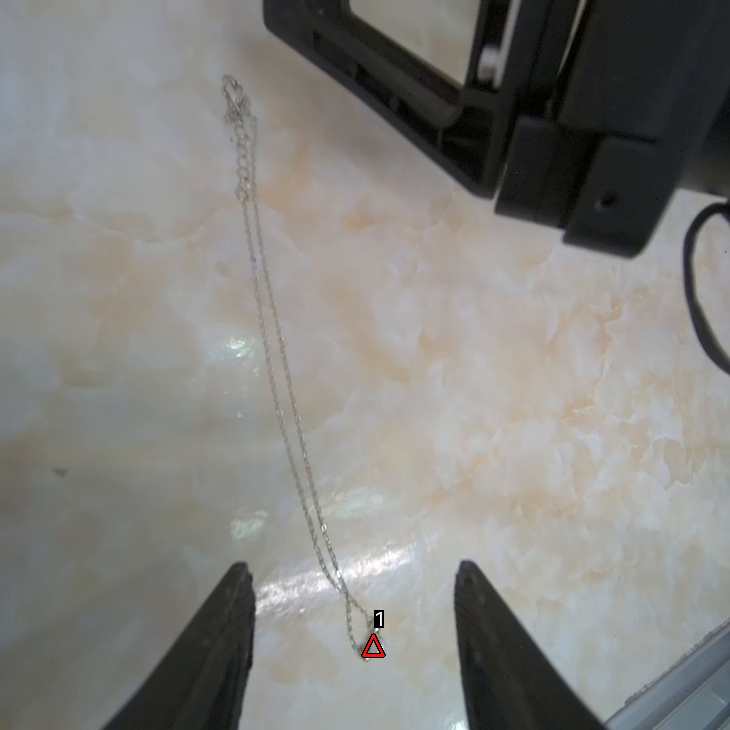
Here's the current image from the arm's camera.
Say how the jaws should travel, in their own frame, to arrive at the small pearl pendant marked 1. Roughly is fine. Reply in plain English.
1 centimeter right, 7 centimeters down and 2 centimeters forward, relative to the hand.
